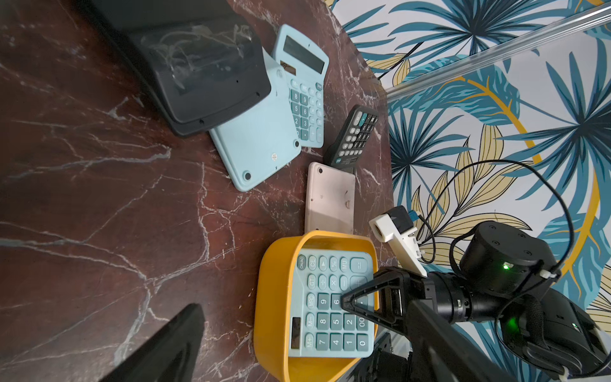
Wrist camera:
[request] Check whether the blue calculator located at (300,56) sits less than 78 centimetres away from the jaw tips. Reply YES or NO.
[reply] YES
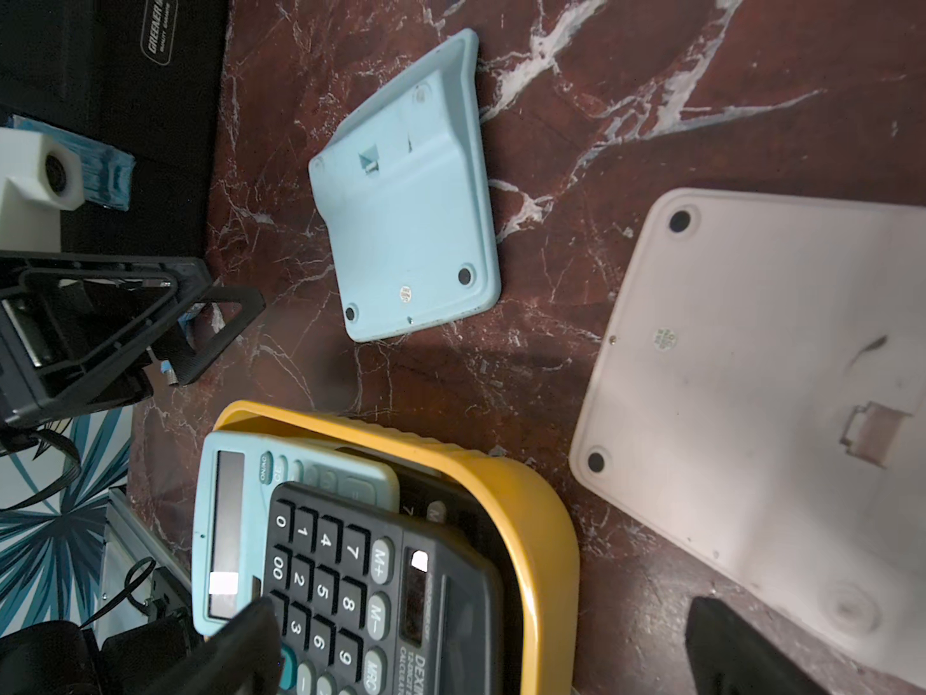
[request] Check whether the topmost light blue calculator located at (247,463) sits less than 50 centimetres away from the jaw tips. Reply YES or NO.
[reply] YES
